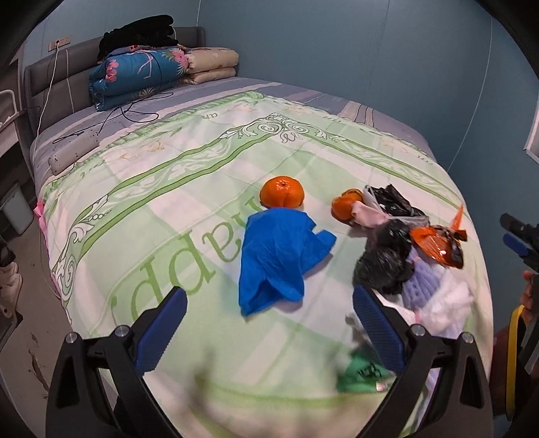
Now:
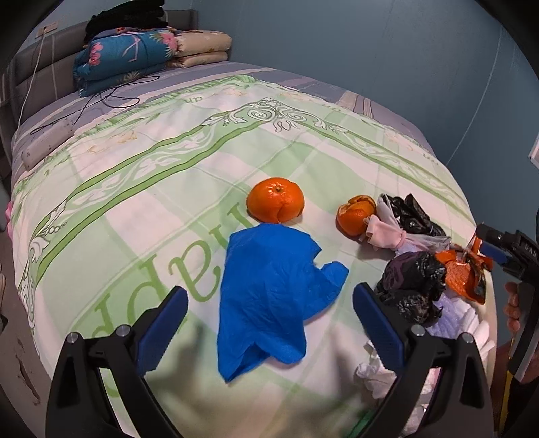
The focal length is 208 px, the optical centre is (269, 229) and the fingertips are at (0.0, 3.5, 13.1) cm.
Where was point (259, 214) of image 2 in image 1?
[269, 203]
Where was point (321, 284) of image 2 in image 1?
[313, 241]
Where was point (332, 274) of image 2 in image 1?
[322, 237]
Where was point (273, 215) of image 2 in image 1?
[280, 203]
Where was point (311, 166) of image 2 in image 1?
[311, 169]
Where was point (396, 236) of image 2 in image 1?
[379, 217]
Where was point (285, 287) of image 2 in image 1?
[288, 241]
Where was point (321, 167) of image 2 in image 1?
[320, 170]
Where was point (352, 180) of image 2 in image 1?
[346, 179]
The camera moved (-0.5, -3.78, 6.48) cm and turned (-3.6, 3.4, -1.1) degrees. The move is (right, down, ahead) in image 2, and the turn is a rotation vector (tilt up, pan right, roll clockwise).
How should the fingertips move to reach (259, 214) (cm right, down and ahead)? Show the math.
Match in image 1: (269, 203)
Lens distortion: small
Corrected for the turn = (269, 203) rotated by (3.6, -3.4, 1.1) degrees = (257, 189)
Parallax in y = 189 - 214 = -25 px
Pixels from centre = 189 - 229 = -40 px
Depth = (focal length * move down - pixels from centre * move ahead) / parallax = (208 * (-3.78) - (-40) * 6.48) / (-25) = (-786.24 - (-259.2)) / (-25) = -527.04 / (-25) = 21.1 cm
Right of the camera = (x - centre x) * depth / focal length = (259 - 269) * 21.1 / 208 = -1.0 cm
Down from the camera = (y - centre y) * depth / focal length = (214 - 229) * 21.1 / 208 = -1.5 cm
Offset = (right, down, depth) - fingertips = (-1.0, -1.5, 21.1) - (0.0, 3.5, 13.1) = (-1.0, -5.0, 8.0) cm
Would the fingertips close on that exact spot? no
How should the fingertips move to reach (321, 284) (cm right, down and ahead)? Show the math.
Match in image 1: (313, 241)
Lens distortion: small
Corrected for the turn = (313, 241) rotated by (3.6, -3.4, 1.1) degrees = (300, 229)
Parallax in y = 229 - 284 = -55 px
Pixels from centre = 229 - 229 = 0 px
Depth = (focal length * move down - pixels from centre * move ahead) / parallax = (208 * (-3.78) - 0 * 6.48) / (-55) = (-786.24 - 0) / (-55) = -786.24 / (-55) = 14.3 cm
Right of the camera ~ 3.7 cm
Down from the camera ~ 4.0 cm
Offset = (right, down, depth) - fingertips = (3.7, 4.0, 14.3) - (0.0, 3.5, 13.1) = (3.7, 0.5, 1.2) cm
Would the fingertips close on that exact spot? maybe
